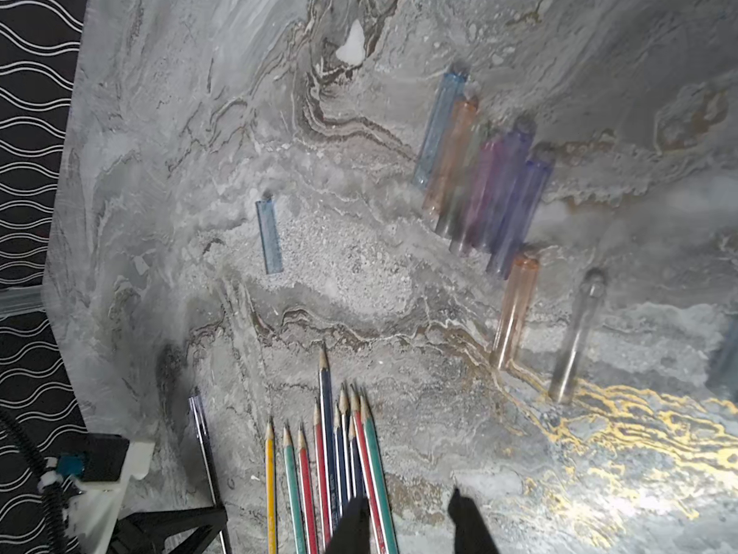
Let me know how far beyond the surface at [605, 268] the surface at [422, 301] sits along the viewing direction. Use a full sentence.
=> Relative to the surface at [605, 268], the surface at [422, 301] is further back by 65 mm.
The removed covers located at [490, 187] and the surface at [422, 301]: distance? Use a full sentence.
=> In the real scene, the removed covers located at [490, 187] and the surface at [422, 301] are separated by 66 mm, point to point.
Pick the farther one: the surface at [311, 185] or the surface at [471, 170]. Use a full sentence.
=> Of the surface at [311, 185] and the surface at [471, 170], the more distant from the viewpoint is the surface at [311, 185].
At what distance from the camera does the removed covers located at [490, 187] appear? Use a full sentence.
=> The camera is separated from the removed covers located at [490, 187] by 174 mm.
